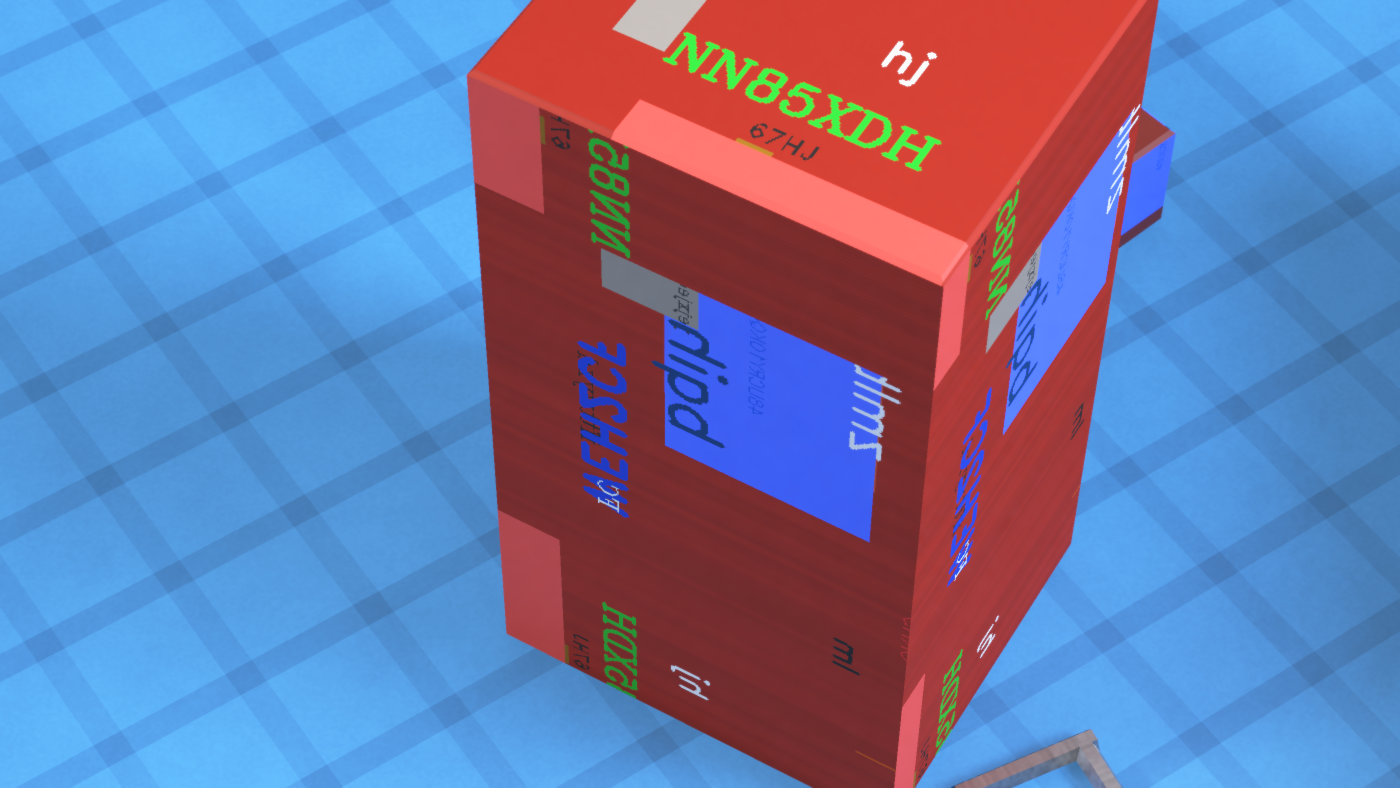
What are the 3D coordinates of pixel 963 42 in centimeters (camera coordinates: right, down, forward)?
(3.4, -4.6, 43.6)

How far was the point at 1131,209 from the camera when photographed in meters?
0.580

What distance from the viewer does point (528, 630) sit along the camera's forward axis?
20.91 inches

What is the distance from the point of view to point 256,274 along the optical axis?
0.583 metres

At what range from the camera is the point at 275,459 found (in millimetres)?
558

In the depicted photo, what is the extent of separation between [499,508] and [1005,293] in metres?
0.103

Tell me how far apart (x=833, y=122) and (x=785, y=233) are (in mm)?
17

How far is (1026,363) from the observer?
0.467 m

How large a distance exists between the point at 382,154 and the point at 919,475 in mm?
187

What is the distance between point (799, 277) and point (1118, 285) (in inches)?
6.60

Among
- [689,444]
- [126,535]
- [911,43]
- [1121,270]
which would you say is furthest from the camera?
[1121,270]

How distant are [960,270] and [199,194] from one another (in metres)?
0.217

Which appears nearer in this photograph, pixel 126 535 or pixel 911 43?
pixel 911 43

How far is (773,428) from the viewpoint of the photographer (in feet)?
1.488

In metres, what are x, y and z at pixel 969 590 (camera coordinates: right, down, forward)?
(0.040, 0.029, 0.495)

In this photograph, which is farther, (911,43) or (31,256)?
(31,256)

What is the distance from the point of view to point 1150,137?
0.572 metres

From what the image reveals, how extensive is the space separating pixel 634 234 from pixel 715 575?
0.230 feet

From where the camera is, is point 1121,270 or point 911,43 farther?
point 1121,270

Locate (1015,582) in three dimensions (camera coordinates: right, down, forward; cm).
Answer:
(4.9, 2.9, 52.1)

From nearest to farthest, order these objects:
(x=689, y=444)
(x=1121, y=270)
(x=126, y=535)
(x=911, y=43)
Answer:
(x=911, y=43) → (x=689, y=444) → (x=126, y=535) → (x=1121, y=270)

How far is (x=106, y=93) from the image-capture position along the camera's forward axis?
609mm

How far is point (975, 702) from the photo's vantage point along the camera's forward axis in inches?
20.84
